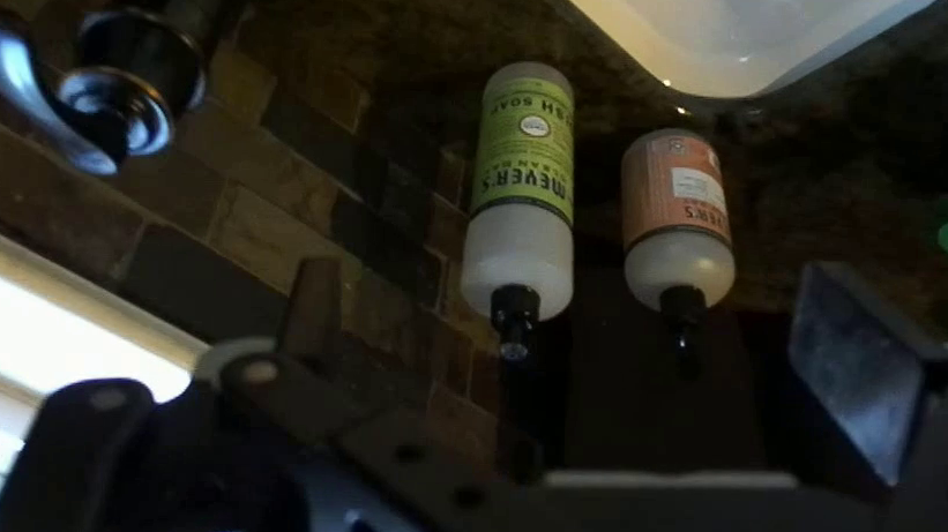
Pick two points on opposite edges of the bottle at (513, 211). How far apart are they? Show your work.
Actual size: about 5.7 cm
Opposite edges: (471, 211), (571, 212)
Size in pixels = sqrt((571 - 471)^2 + (212 - 211)^2) = 100 px
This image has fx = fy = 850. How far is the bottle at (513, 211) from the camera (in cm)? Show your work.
Distance from the camera = focal length * actual size / size in pixels = 850 * 5.7 / 100 = 48.5 cm
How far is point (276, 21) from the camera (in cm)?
57.1
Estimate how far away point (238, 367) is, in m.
0.114
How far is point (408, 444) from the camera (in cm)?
9.1
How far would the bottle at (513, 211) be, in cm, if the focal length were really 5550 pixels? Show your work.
Distance from the camera = focal length * actual size / size in pixels = 5550 * 5.7 / 100 = 316.4 cm
